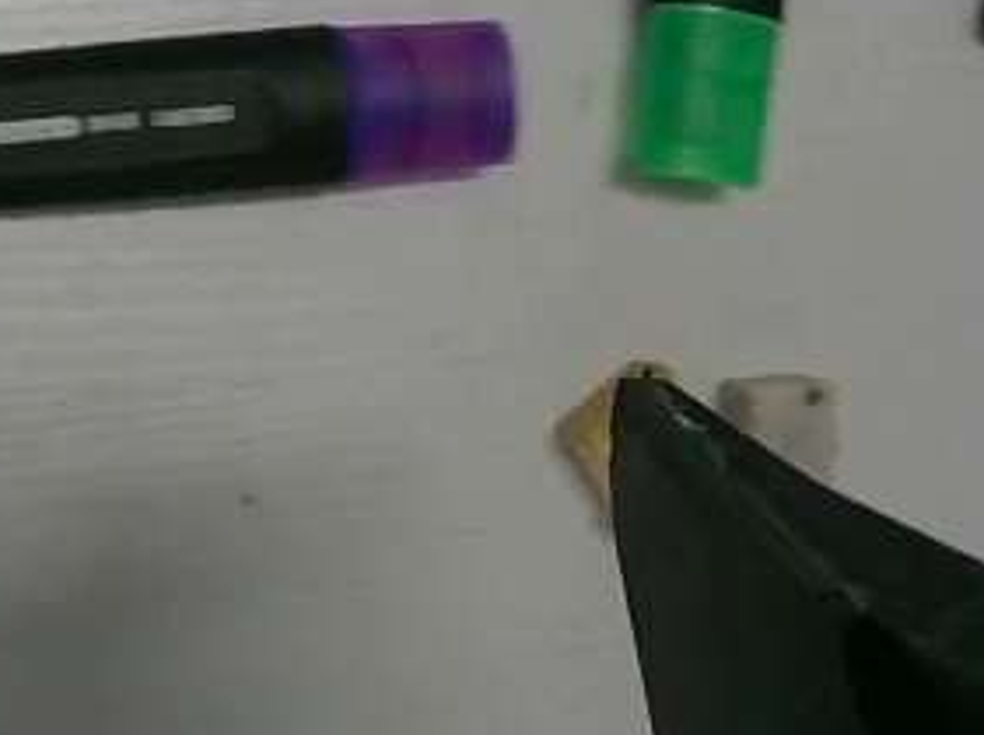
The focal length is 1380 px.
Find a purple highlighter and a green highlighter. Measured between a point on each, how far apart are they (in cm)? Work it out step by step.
Purple highlighter: at (288, 106), depth ≈ 22.6 cm
Green highlighter: at (709, 54), depth ≈ 25.3 cm
Gap in the image plane ≈ 7.8 cm
Depth gap = 25.3 - 22.6 = 2.7 cm
Total distance = √(gap in the image plane² + depth gap²) = √(7.8² + 2.7²) = 8.3 cm
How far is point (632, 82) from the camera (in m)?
0.27
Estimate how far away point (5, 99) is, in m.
0.21
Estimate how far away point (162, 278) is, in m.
0.24
